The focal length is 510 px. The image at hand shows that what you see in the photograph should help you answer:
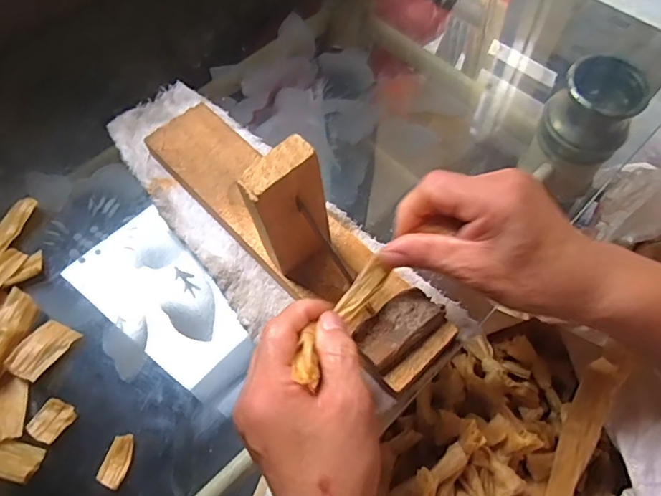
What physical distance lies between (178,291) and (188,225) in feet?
0.17

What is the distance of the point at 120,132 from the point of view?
433mm

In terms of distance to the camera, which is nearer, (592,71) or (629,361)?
(629,361)

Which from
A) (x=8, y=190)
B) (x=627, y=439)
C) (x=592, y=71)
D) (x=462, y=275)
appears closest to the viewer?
(x=462, y=275)

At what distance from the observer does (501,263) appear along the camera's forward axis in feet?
0.91

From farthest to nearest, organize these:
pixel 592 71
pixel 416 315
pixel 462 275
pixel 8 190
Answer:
pixel 592 71, pixel 8 190, pixel 416 315, pixel 462 275

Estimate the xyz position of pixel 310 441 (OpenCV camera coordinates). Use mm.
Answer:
(-9, 91, 242)

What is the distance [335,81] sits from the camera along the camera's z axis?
468 millimetres

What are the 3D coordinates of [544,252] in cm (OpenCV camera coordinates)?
(11.2, 0.2, 27.0)

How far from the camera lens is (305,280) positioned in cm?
34.6

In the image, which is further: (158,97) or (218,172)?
(158,97)

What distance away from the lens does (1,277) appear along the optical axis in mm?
371

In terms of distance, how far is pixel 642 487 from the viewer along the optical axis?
1.182ft

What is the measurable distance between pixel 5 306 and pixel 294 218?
0.696 ft

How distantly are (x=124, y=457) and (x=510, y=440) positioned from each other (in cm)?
26.1

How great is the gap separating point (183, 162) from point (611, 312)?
310 millimetres

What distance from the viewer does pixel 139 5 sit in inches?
19.94

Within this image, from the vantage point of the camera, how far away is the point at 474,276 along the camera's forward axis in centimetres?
28.6

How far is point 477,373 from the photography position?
44.7 cm

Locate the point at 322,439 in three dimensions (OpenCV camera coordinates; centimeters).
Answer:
(-0.4, 9.0, 24.2)

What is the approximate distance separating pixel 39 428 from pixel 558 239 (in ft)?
1.08

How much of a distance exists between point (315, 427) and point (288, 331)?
0.172ft

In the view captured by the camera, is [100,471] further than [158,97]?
No
